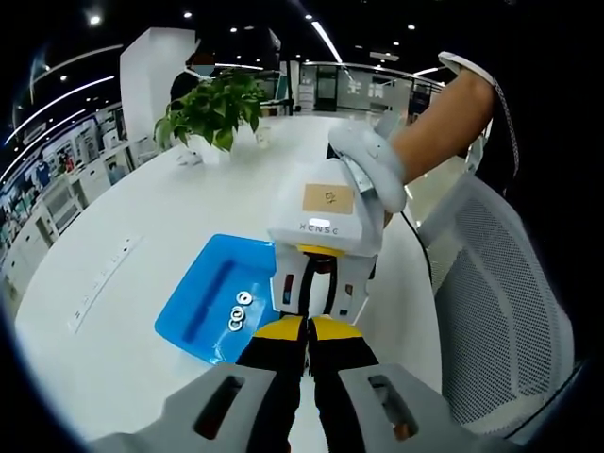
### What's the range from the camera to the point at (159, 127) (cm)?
45.4 cm

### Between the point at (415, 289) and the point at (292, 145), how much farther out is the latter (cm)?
53.1 cm

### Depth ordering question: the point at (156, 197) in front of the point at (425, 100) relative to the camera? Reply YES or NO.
YES

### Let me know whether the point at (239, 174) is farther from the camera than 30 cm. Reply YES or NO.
YES

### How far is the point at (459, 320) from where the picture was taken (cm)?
21.4 cm

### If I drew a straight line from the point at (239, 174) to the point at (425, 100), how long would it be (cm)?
660.5 cm

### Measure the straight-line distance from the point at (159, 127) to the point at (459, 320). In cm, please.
88.2 cm

